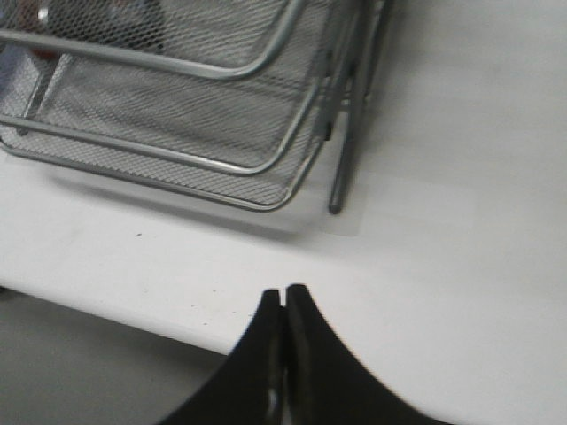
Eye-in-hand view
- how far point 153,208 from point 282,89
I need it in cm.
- roughly 14.2cm
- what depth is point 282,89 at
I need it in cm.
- About 36.0cm from the camera.
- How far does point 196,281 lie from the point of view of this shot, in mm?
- About 321mm.
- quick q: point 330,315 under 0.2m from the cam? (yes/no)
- No.
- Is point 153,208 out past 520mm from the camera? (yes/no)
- No.
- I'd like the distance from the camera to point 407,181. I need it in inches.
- 12.9in.
